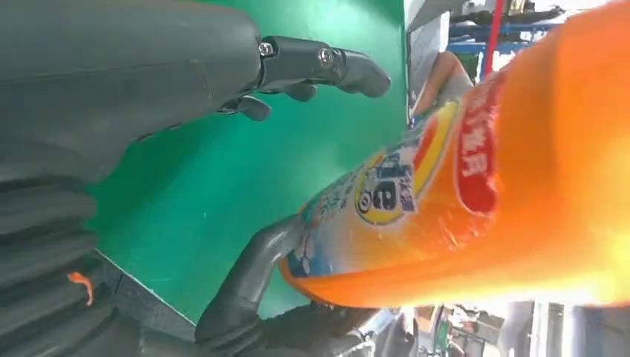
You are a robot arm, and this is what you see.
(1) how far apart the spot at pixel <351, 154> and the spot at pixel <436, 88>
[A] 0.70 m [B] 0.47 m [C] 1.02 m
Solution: [A]
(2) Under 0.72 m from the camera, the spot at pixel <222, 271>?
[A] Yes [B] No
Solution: [A]
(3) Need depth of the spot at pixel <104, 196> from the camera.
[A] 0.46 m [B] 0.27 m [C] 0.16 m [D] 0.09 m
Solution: [B]
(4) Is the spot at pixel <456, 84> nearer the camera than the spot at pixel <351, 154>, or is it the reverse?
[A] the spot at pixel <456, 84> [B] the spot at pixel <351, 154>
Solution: [B]
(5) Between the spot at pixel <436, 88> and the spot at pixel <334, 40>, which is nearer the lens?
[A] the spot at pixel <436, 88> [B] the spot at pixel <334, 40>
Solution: [B]
